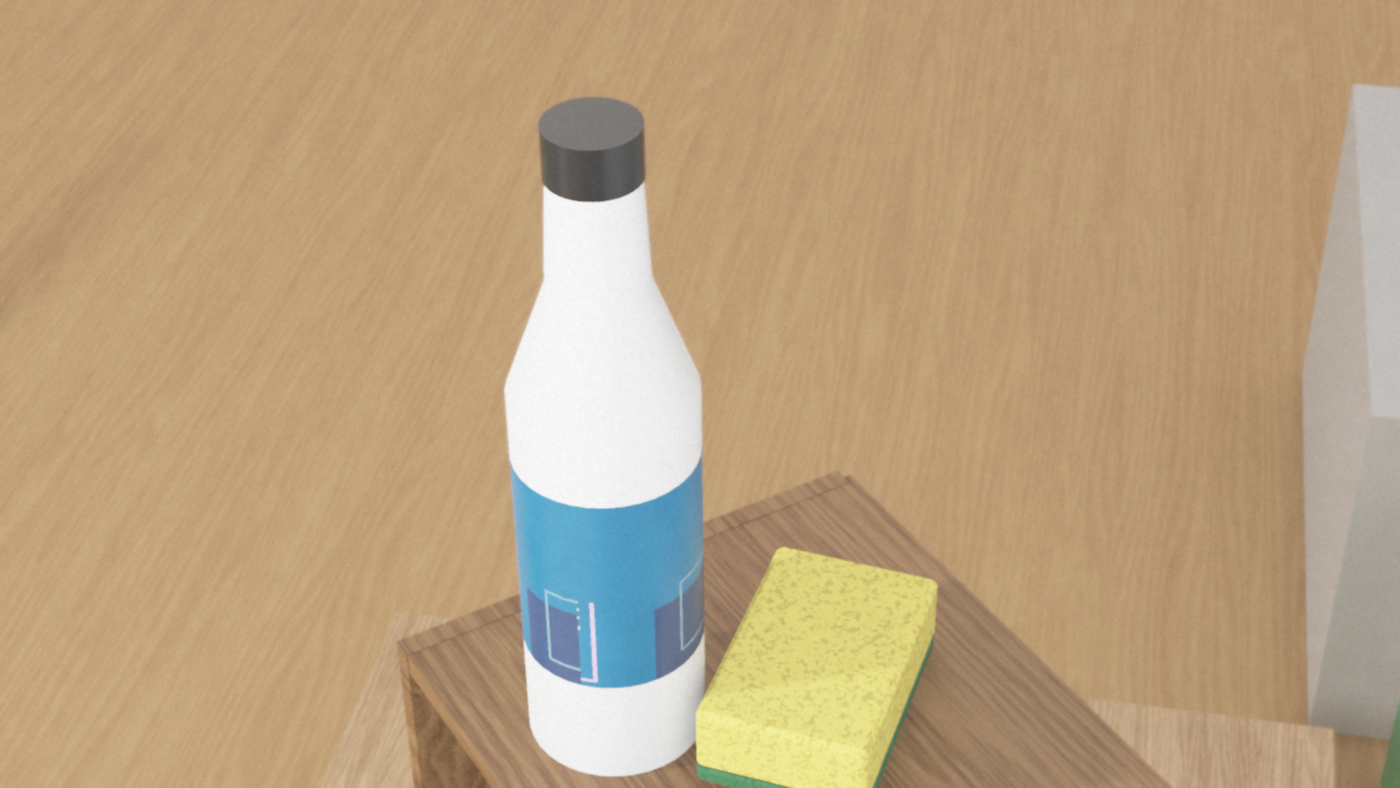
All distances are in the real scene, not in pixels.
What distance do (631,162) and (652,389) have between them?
73mm

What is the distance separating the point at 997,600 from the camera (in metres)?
2.918

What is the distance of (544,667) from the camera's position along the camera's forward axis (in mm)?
762

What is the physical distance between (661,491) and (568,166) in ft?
0.367

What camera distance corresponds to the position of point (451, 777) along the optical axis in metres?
0.872

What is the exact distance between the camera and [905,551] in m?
0.869

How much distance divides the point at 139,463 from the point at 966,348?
45.53 inches

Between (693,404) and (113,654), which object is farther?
(113,654)

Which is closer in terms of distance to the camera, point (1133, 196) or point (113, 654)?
point (113, 654)

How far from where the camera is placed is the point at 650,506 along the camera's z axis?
0.715 meters

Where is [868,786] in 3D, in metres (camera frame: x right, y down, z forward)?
(0.054, 0.126, 0.756)

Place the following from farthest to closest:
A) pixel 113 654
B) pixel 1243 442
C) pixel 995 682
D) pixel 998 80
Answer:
1. pixel 998 80
2. pixel 1243 442
3. pixel 113 654
4. pixel 995 682

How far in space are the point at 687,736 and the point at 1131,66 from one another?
132.32 inches

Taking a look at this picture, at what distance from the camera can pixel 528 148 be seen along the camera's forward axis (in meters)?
3.801

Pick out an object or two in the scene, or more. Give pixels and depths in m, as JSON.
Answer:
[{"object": "sponge", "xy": [816, 676], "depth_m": 0.772}]

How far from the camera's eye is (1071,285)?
347.0 cm

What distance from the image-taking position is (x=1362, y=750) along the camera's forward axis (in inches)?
106.52

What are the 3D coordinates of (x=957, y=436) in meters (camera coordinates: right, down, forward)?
(0.348, 0.057, 3.184)
